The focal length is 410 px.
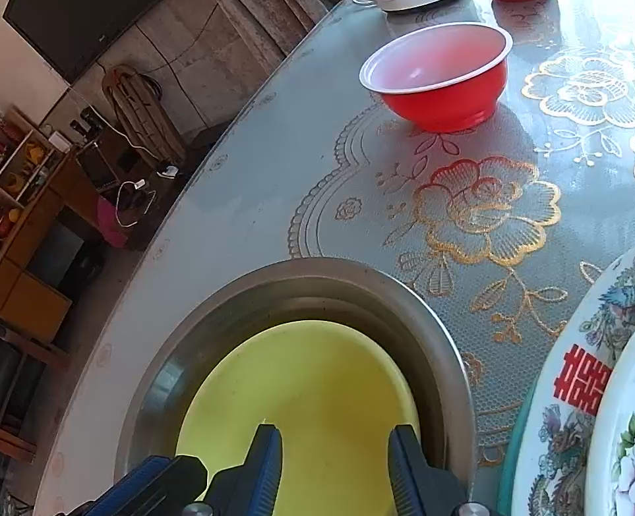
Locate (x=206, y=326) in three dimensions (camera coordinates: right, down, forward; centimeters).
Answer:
(-5.4, 3.2, 18.8)

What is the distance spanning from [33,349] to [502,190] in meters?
2.731

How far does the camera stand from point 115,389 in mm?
293

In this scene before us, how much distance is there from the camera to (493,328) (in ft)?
0.561

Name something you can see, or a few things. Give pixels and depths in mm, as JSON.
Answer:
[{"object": "steel basin", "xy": [184, 329], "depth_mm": 192}, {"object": "yellow bowl", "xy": [316, 395], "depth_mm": 161}, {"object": "red bowl", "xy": [439, 72], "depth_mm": 292}]

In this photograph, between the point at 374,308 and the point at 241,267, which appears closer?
the point at 374,308

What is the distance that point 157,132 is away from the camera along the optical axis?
1711mm

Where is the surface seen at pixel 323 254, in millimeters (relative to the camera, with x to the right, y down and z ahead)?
(4, -2, 258)

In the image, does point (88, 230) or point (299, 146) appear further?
point (88, 230)

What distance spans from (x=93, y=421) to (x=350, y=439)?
0.842ft

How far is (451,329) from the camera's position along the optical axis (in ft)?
0.597

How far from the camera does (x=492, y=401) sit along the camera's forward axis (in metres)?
0.151

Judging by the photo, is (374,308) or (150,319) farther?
(150,319)

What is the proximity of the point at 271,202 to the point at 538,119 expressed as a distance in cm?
21.3

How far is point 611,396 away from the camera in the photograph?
0.096m

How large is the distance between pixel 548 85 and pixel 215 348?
0.296 metres

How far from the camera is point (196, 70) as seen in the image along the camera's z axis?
1.429m

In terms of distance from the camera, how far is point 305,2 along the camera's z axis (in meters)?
0.842
